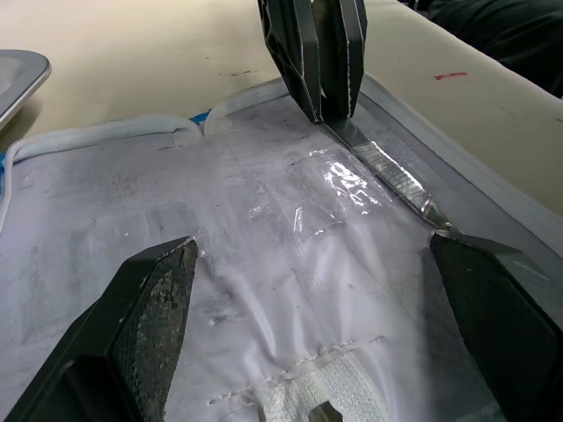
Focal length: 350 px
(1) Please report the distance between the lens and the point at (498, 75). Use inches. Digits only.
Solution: 6.9
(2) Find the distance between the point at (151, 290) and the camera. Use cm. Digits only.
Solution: 6.8
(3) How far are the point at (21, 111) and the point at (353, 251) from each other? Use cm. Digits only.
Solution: 18.3
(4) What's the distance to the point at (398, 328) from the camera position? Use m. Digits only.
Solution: 0.087
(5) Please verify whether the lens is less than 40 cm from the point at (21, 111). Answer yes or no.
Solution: yes
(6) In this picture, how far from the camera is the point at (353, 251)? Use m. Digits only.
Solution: 0.102
